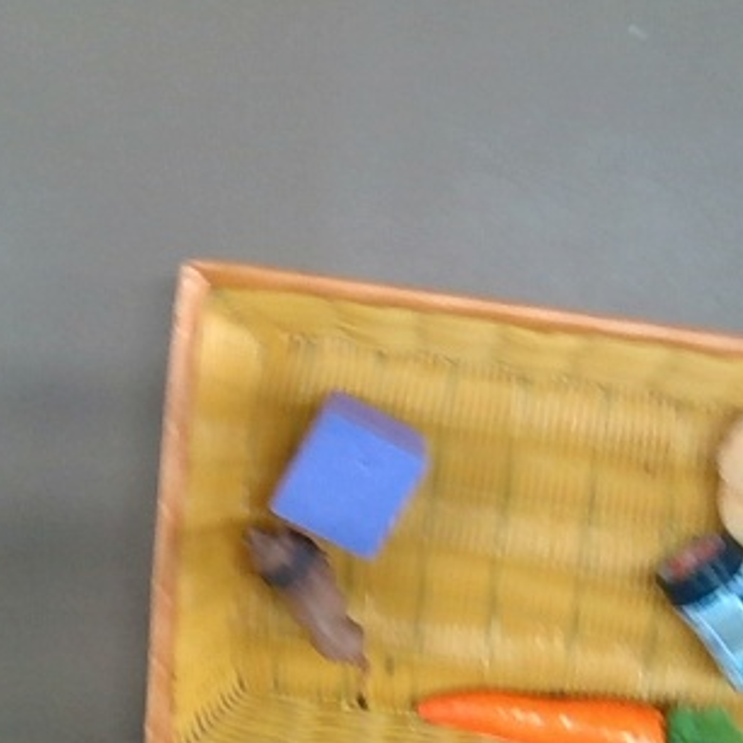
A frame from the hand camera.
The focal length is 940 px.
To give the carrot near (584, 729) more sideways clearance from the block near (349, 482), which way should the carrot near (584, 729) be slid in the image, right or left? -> right
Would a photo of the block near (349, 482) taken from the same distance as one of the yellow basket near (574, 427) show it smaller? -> yes
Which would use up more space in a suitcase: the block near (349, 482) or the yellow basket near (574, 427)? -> the yellow basket
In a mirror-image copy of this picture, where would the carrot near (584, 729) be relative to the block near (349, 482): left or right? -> left
